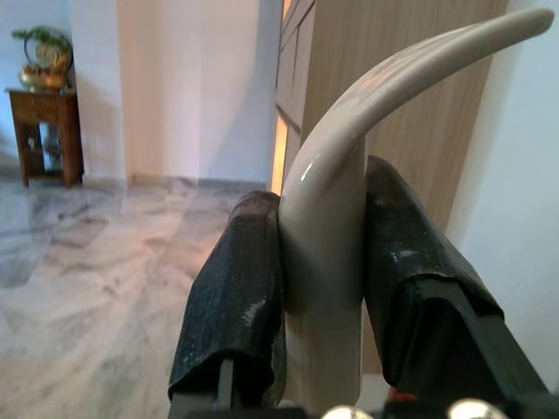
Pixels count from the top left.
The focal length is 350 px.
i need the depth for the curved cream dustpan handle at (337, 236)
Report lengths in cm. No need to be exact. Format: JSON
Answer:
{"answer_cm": 7}
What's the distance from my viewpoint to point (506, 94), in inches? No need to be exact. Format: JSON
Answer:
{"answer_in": 34}
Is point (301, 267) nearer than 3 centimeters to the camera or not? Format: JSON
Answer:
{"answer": false}
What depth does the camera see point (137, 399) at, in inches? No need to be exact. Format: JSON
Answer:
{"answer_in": 40}
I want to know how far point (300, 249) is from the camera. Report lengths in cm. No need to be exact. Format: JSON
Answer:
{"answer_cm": 8}
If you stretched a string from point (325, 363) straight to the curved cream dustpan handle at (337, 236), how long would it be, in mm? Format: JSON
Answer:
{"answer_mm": 36}
